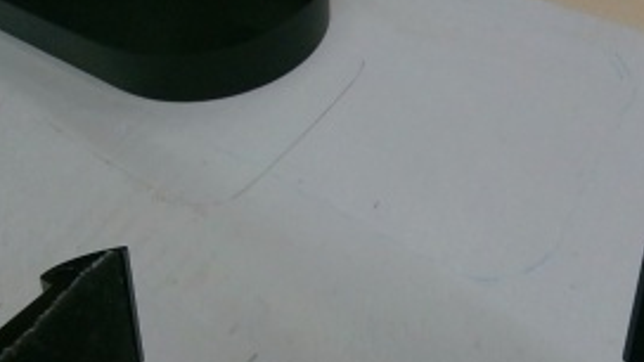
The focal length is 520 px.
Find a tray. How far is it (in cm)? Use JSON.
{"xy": [157, 34], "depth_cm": 30.7}
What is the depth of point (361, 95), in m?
0.273
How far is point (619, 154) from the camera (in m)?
0.243
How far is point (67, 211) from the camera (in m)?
0.237
